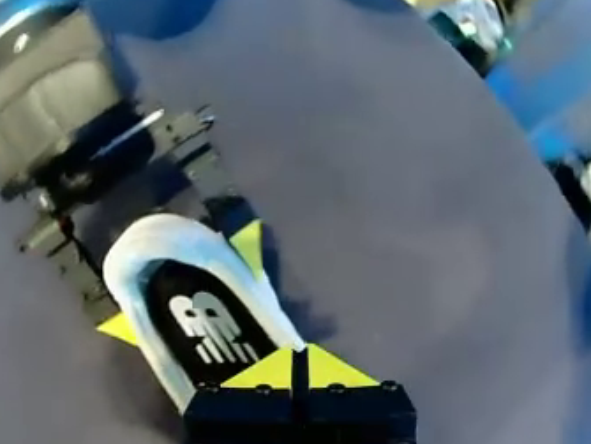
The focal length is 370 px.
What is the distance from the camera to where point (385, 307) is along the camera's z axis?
0.273 metres

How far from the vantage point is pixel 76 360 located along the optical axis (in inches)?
9.32

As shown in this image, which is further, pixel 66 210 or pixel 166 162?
pixel 166 162

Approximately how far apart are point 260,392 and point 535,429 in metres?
0.337

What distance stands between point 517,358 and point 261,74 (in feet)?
1.113

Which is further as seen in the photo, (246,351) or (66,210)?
(246,351)

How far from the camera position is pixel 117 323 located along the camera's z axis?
0.190m

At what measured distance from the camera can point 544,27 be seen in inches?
18.98

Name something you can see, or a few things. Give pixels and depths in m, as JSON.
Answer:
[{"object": "black insole", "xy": [201, 323], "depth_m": 0.214}]

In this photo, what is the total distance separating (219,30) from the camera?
0.306 metres

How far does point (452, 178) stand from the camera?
0.989 ft

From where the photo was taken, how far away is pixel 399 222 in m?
0.288

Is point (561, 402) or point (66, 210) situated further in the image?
point (561, 402)

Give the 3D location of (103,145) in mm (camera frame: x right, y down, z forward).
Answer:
(-93, -36, 161)

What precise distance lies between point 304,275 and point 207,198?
10.5 cm

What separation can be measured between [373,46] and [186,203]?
0.223 metres

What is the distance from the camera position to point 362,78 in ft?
1.021

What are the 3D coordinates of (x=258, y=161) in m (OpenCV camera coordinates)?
(-0.029, -0.047, 0.285)
